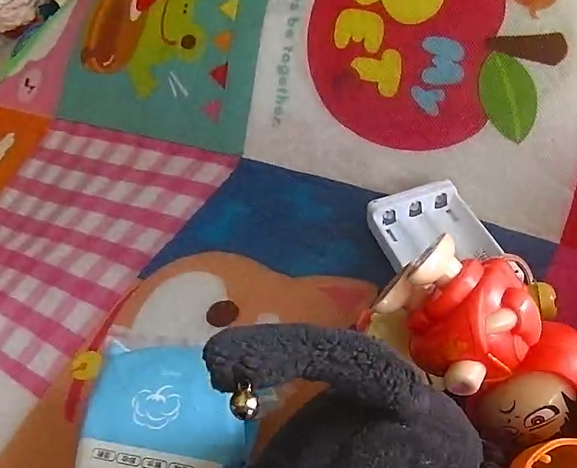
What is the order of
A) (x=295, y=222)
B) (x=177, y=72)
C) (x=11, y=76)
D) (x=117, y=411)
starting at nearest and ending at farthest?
(x=117, y=411) < (x=295, y=222) < (x=177, y=72) < (x=11, y=76)

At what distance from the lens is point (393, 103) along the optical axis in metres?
0.31

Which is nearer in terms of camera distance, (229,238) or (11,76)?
(229,238)

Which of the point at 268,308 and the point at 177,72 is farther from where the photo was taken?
the point at 177,72

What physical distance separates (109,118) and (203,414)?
0.30 metres

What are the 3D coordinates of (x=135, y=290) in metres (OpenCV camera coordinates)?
(-0.083, 0.029, 0.303)

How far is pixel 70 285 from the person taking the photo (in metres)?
0.32

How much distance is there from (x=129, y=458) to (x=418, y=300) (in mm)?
112

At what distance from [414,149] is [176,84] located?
0.17m

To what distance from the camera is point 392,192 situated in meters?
0.32

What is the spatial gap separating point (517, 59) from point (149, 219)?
22.9 cm

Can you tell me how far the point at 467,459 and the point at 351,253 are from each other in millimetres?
177

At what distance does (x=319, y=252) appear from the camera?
296mm

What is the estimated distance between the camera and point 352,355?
4.56 inches

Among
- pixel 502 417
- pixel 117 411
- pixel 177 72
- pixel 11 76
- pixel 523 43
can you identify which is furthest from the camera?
pixel 11 76

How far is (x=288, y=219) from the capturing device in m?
0.32

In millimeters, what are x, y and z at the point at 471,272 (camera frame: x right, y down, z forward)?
(60, 12, 181)

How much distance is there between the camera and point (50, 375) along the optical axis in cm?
27.3

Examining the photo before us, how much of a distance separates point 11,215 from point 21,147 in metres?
0.08

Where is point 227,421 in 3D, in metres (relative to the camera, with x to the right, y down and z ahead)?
(-0.022, 0.063, 0.188)

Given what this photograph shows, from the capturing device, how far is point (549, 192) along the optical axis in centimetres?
27.9

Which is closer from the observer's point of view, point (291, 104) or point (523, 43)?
point (523, 43)

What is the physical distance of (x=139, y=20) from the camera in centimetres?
40.0
